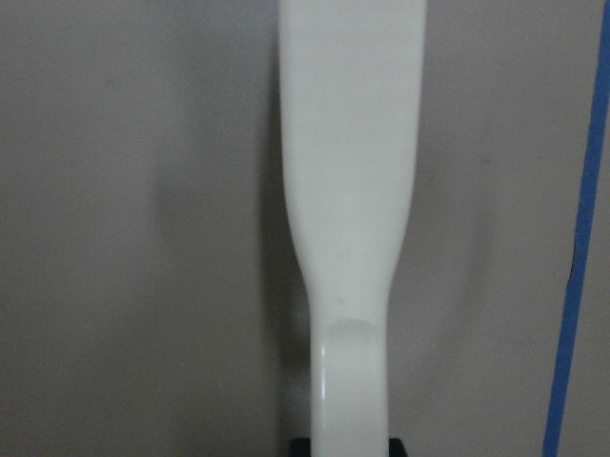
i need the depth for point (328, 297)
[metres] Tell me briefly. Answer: Point (328, 297) lies at roughly 0.145 metres from the camera.
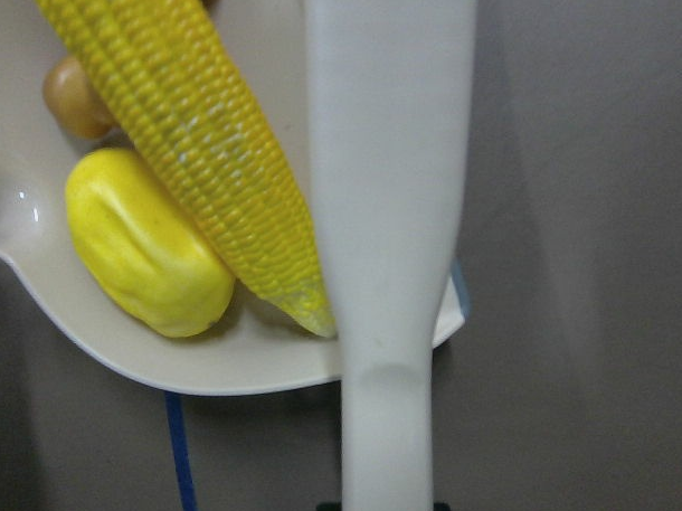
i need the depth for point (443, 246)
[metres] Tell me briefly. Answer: Point (443, 246) lies at roughly 0.143 metres from the camera.
